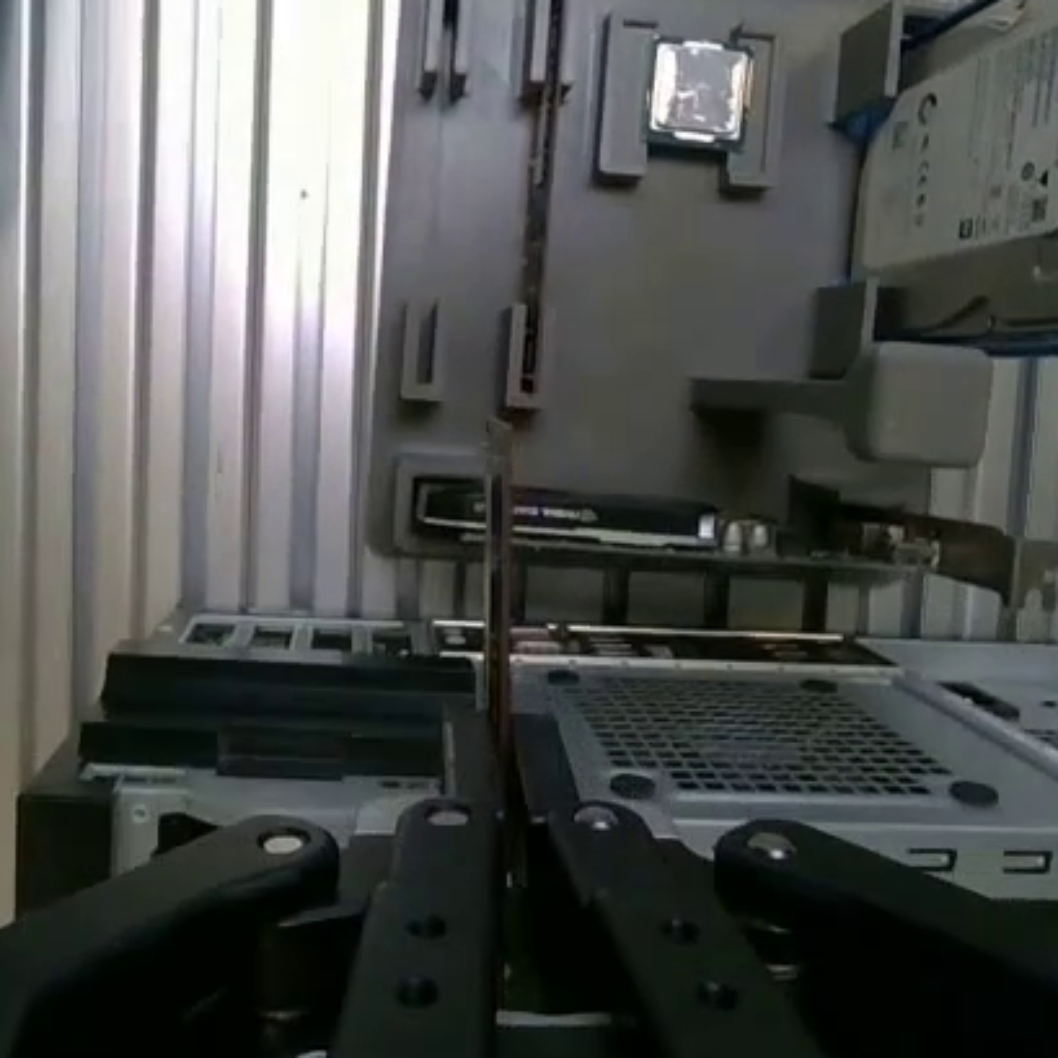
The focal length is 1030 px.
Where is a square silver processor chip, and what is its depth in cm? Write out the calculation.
Position in the image: (697, 91)
Edges: (693, 146), (704, 43)
Apparent size = √((704 - 693)² + (146 - 43)²) = 104 px
Real size ≈ 3.5 cm
Distance = focal length × real size / apparent size = 1030 × 3.5 / 104 = 34.7 cm
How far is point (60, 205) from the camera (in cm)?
36.2
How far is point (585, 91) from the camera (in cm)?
36.0
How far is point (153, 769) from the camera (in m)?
0.222
